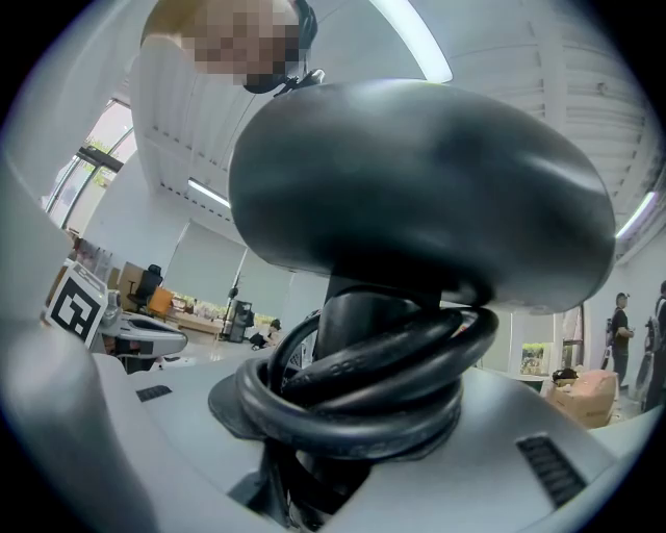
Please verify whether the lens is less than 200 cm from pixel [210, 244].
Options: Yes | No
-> No
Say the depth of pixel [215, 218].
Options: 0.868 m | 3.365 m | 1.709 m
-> 3.365 m
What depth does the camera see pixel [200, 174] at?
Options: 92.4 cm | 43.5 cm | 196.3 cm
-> 196.3 cm
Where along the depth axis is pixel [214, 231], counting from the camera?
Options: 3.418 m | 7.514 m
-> 3.418 m
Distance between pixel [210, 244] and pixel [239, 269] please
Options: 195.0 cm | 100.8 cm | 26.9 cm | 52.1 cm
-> 100.8 cm
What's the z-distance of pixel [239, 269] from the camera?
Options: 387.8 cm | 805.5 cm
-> 387.8 cm
